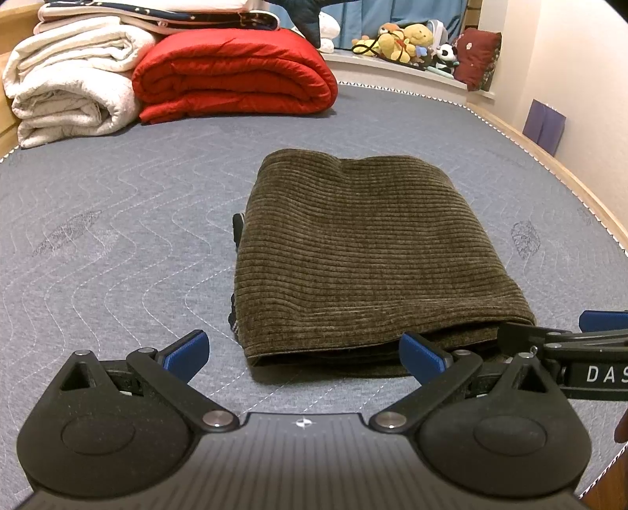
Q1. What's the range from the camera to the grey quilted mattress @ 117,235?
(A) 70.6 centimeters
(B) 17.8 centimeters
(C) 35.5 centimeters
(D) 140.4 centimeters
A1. (C)

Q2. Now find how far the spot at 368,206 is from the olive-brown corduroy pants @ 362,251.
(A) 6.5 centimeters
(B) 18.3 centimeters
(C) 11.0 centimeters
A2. (A)

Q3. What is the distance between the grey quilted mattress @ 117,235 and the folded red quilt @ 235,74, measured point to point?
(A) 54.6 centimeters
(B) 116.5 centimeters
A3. (A)

